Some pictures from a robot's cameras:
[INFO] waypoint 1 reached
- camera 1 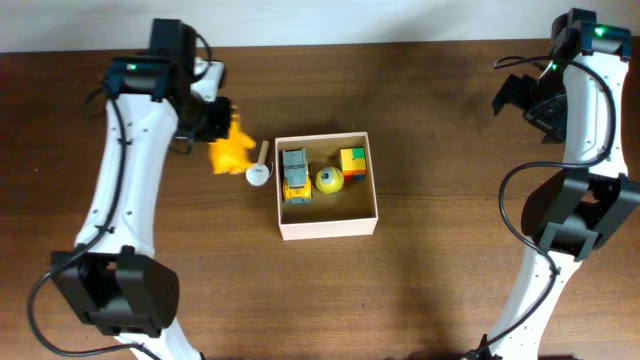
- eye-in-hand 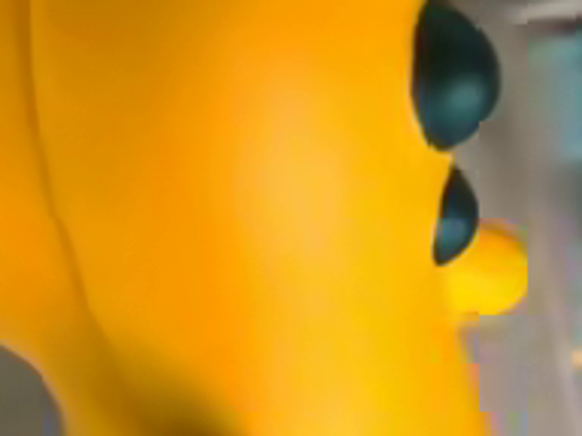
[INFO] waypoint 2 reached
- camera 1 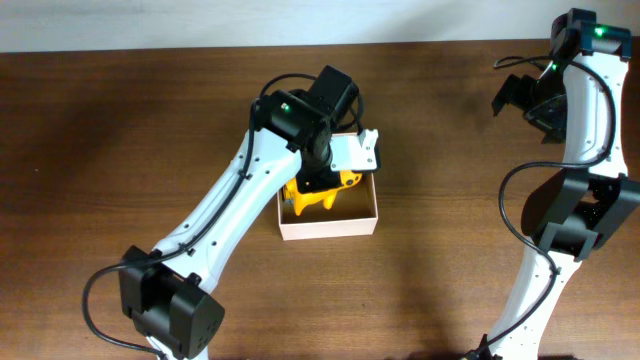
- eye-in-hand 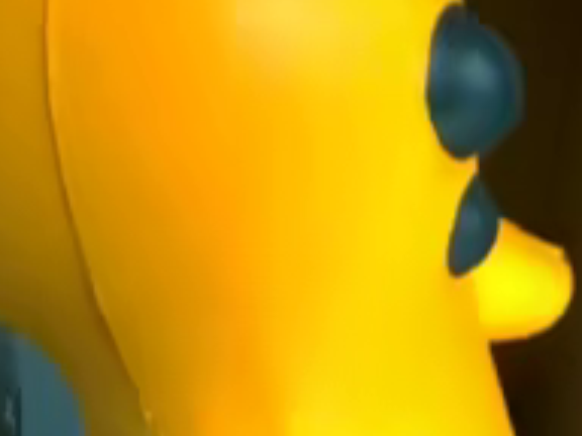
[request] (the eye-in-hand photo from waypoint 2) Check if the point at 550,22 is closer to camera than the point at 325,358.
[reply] No
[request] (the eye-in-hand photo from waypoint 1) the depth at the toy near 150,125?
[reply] Depth: 8.1 centimetres.
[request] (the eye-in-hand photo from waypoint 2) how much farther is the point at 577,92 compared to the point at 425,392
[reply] 15.0 centimetres.
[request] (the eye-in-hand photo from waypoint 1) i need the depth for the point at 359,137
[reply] Somewhere near 8.9 centimetres.
